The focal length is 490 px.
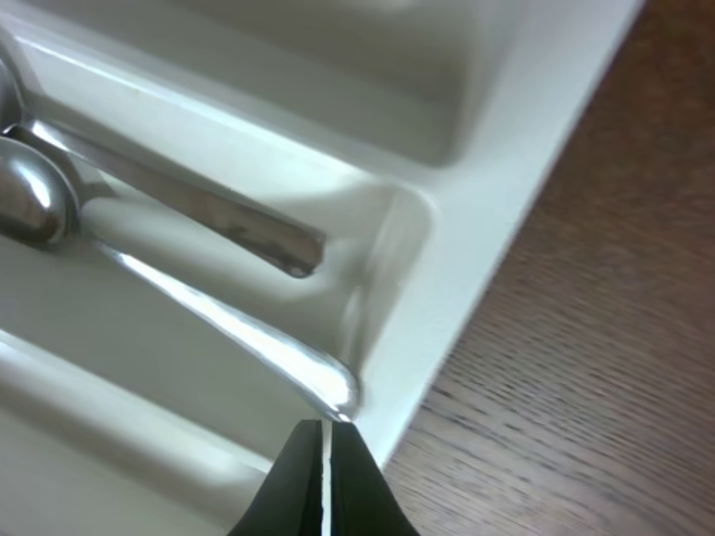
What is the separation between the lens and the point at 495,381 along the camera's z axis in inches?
7.16

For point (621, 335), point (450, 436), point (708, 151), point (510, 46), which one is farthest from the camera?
point (450, 436)

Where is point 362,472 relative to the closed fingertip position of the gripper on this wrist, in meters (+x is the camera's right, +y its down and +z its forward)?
(0.008, -0.005, -0.024)

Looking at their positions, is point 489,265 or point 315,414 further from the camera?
point 315,414

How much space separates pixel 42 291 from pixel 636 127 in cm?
20.8

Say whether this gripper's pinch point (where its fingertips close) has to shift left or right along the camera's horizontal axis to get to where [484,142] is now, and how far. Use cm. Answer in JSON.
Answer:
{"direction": "right", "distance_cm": 3.5}

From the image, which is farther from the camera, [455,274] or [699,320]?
[699,320]

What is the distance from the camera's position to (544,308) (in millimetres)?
170

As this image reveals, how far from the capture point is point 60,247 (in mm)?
187

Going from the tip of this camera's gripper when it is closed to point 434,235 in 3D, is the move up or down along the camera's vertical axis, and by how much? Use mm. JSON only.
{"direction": "up", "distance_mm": 42}

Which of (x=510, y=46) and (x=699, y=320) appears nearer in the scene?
(x=510, y=46)

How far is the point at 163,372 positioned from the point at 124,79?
0.348 ft

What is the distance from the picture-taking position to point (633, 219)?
6.14 inches

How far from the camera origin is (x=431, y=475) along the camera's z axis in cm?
20.0

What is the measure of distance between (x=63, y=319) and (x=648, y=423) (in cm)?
21.1

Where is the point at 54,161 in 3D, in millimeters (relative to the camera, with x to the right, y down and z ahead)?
(-119, -42, 181)

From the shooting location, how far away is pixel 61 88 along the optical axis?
0.173 metres

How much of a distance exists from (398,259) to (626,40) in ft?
0.293

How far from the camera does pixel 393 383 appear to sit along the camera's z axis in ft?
0.434

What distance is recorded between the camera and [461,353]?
0.592 feet

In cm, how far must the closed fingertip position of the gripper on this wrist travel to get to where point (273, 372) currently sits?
7.9

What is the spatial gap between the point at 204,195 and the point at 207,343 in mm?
55

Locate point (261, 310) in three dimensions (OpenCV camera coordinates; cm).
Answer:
(-3.8, 1.7, 18.7)

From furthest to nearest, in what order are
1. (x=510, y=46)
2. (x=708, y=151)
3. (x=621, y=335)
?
(x=621, y=335) → (x=708, y=151) → (x=510, y=46)

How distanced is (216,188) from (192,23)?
56 mm

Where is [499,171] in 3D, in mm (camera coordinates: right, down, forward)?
(31, -21, 110)

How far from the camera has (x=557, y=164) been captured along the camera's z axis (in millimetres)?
155
